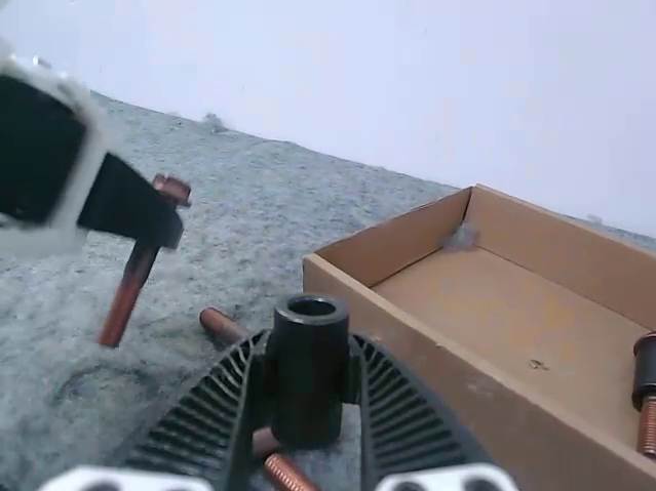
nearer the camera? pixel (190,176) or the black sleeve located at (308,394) the black sleeve located at (308,394)
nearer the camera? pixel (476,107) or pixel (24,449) pixel (24,449)
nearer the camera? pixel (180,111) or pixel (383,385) pixel (383,385)
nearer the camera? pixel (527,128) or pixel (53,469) pixel (53,469)
